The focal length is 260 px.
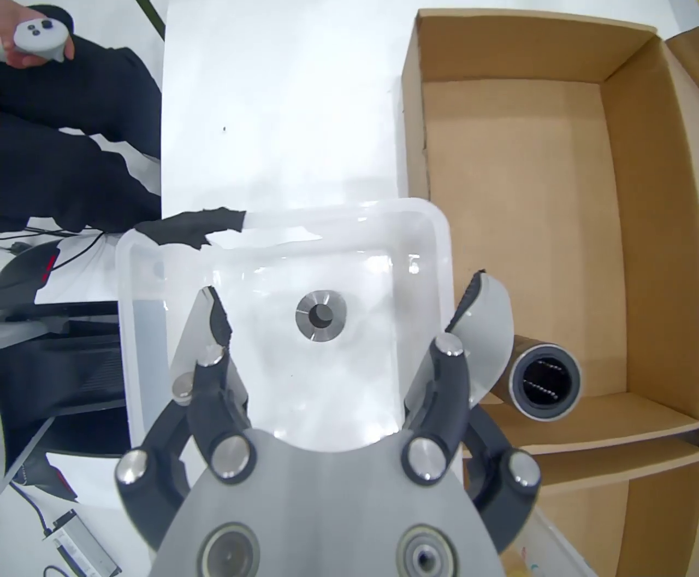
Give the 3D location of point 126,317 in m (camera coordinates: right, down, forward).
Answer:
(-0.130, 0.026, 0.157)

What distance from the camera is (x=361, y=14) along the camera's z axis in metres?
0.251

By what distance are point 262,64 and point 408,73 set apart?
14.9cm

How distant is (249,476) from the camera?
0.054m

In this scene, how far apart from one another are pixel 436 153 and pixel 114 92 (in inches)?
20.36

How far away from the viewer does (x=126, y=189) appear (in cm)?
43.5

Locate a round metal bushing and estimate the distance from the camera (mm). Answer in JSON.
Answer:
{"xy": [320, 316], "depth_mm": 193}

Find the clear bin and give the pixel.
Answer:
(443, 255)

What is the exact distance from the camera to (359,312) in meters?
0.242

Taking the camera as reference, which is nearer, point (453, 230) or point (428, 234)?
point (428, 234)

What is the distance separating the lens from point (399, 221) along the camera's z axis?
0.168 meters

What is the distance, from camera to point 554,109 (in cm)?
23.3

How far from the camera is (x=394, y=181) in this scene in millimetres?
244

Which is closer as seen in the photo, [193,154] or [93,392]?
[193,154]

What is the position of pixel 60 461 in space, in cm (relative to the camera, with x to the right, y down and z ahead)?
(-55.8, 37.3, 46.9)

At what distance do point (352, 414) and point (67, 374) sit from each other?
0.624m

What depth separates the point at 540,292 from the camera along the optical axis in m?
0.229

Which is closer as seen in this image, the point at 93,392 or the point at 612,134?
the point at 612,134
